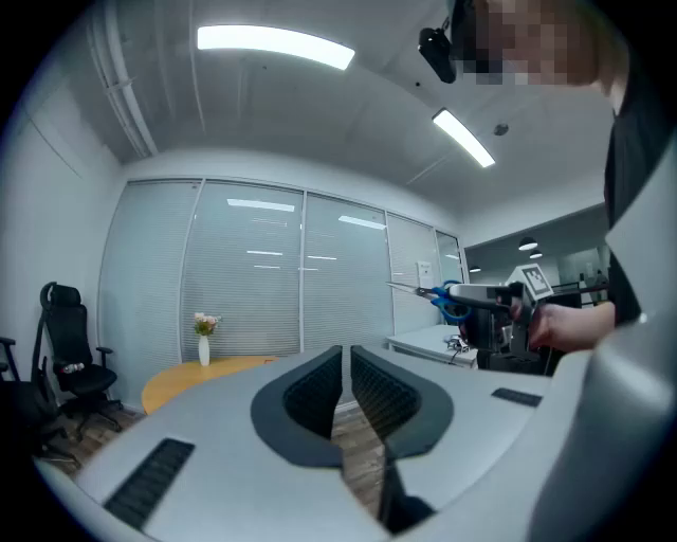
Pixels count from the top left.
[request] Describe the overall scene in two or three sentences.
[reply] This is an office-like room with glass partitions backed by blinds, bright ceiling lights and black office chairs on the left. A wooden table with a vase of flowers stands near the partitions, and a white table is further right. A person on the right, wearing something dark on their head, holds a device near a pair of blue-handled scissors.
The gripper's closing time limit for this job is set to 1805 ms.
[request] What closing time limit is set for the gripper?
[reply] The gripper's closing time limit is set to 1805 ms.
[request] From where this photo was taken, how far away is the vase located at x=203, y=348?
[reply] about 0.81 metres
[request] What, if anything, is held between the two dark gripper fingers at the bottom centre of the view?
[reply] Nothing is held between the gripper's two dark fingers.
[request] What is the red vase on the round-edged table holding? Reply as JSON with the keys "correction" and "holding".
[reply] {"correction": "The vase is white, not red.", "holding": "flowers"}
